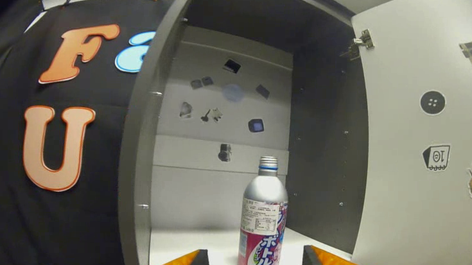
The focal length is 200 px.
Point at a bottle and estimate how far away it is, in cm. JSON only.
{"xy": [263, 221], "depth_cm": 25.2}
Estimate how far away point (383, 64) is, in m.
0.288
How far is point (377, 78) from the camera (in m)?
0.304
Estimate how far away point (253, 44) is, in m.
0.529
